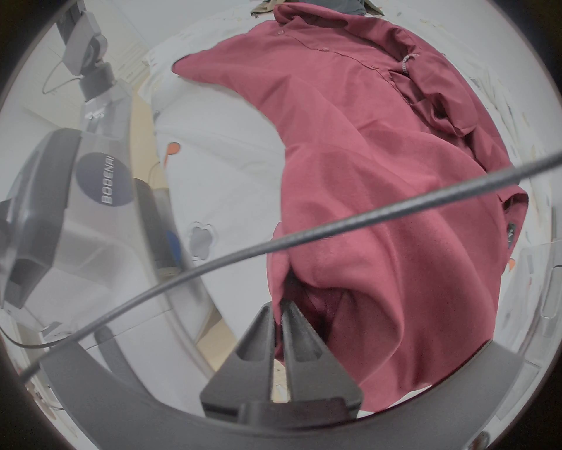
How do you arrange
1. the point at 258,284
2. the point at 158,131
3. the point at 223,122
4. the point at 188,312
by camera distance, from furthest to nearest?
the point at 188,312 > the point at 158,131 > the point at 223,122 > the point at 258,284

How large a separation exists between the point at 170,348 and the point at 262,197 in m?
0.155

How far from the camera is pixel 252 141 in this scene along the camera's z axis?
148 millimetres

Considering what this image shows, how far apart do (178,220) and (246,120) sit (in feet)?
0.465

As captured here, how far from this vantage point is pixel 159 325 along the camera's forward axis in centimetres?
9.0

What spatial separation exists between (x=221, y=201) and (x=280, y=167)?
0.223 ft

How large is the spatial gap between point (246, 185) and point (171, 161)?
0.410 feet

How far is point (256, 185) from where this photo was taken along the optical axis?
0.464ft

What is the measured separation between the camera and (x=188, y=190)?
15.7 cm

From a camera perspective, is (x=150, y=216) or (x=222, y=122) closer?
(x=222, y=122)

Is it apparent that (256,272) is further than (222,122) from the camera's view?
No

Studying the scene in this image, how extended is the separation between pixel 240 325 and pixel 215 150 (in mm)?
190

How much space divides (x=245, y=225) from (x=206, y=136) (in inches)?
4.95

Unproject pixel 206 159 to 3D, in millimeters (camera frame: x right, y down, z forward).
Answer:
(-85, -75, 156)

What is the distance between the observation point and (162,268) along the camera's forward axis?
0.583ft

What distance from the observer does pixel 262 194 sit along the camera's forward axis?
5.50 inches

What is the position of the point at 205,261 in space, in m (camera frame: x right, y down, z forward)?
(-0.077, 0.037, 0.145)

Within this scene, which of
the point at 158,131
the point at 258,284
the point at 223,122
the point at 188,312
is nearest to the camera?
the point at 258,284

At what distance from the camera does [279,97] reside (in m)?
0.130

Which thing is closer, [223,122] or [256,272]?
[256,272]

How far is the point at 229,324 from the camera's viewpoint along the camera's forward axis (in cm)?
13.4

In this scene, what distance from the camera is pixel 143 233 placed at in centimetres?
12.5

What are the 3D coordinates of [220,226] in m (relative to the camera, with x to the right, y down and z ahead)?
(-0.058, 0.001, 0.144)
